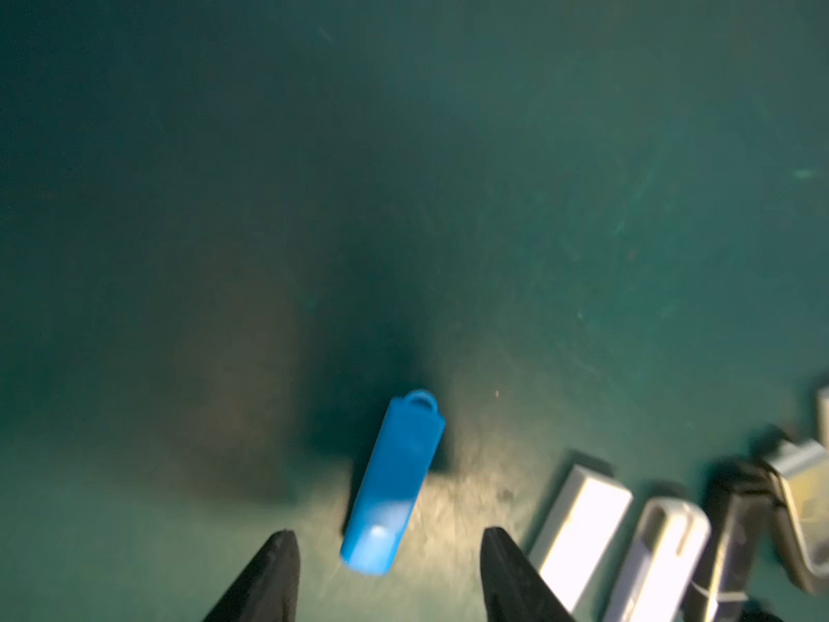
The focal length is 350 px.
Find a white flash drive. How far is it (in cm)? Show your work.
Location: (586, 514)
Opposite edges: (545, 521), (603, 552)
Size in the image = sqrt((603 - 545)**2 + (552 - 521)**2) = 66 px
Physical size ~ 2.1 cm
Depth = focal length * physical size / size in the image = 350 * 2.1 / 66 = 11.1 cm
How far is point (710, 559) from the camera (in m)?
0.119
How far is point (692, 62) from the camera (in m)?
0.093
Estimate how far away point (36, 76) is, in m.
0.080
